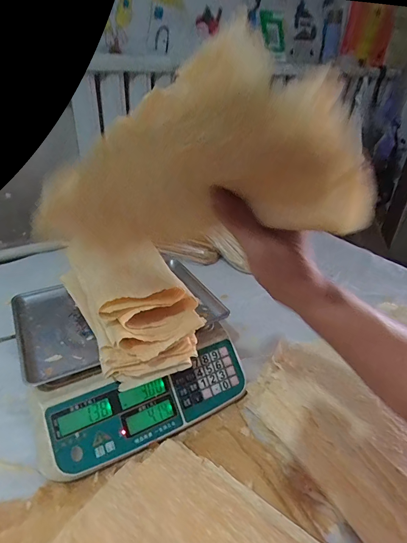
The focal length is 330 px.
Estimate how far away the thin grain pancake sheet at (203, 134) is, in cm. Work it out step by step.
Opposite edges: (33, 214), (375, 190)
Actual size ~ 25.8 cm
Apparent size = sqrt((375 - 33)**2 + (214 - 190)**2) = 343 px
Depth = focal length * actual size / apparent size = 330 * 25.8 / 343 = 24.8 cm
